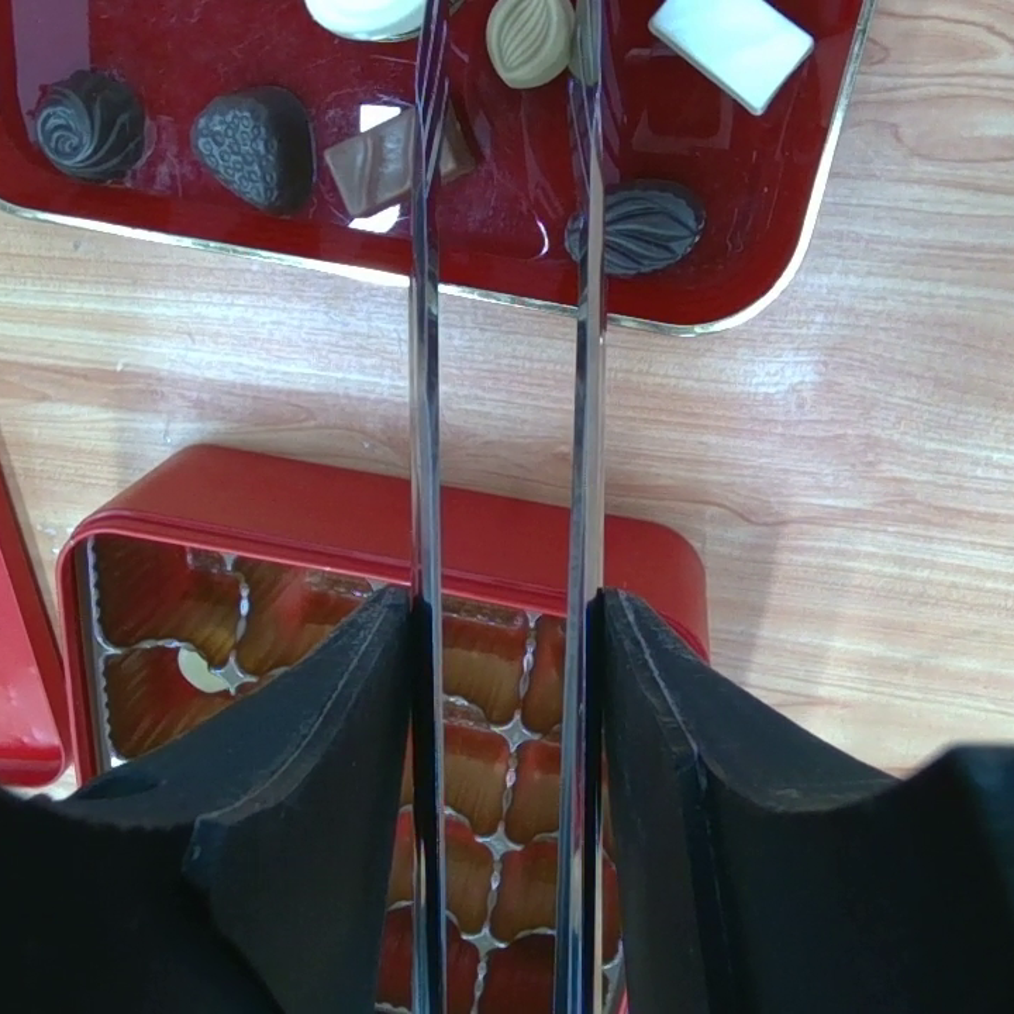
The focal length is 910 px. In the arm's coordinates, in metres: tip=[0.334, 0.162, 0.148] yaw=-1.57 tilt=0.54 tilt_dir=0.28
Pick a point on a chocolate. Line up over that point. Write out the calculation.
Chocolate: at (254, 128)
Where the gripper would land: (574, 404)
Error right in the picture ≈ -0.084 m
Error up in the picture ≈ 0.076 m
Picture right, in the arm's axes = (cos(yaw), sin(yaw)) = (cos(-1.57), sin(-1.57)) = (0.001, -1.000)
Picture up, in the arm's axes = (-sin(yaw), cos(yaw)) = (1.000, 0.001)
Move = error right × picture right + error up × picture up = -0.084 × (0.001, -1.000) + 0.076 × (1.000, 0.001) = (0.076, 0.084) m
Goal = tip + move = (0.334, 0.162) + (0.076, 0.084) = (0.410, 0.246) m
Distance to move = √(0.076² + 0.084²) = 0.113 m
Lined up before the move (within 0.02 m)? 0.113 ≥ 0.02, so no
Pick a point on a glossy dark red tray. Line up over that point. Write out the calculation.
Glossy dark red tray: at (192, 51)
Where the gripper would land: (574, 404)
Error right in the picture ≈ -0.106 m
Error up in the picture ≈ 0.097 m
Picture right, in the arm's axes = (cos(yaw), sin(yaw)) = (cos(-1.57), sin(-1.57)) = (0.001, -1.000)
Picture up, in the arm's axes = (-sin(yaw), cos(yaw)) = (1.000, 0.001)
Move = error right × picture right + error up × picture up = -0.106 × (0.001, -1.000) + 0.097 × (1.000, 0.001) = (0.097, 0.106) m
Goal = tip + move = (0.334, 0.162) + (0.097, 0.106) = (0.431, 0.268) m
Distance to move = √(0.097² + 0.106²) = 0.144 m
Lined up before the move (within 0.02 m)? 0.144 ≥ 0.02, so no
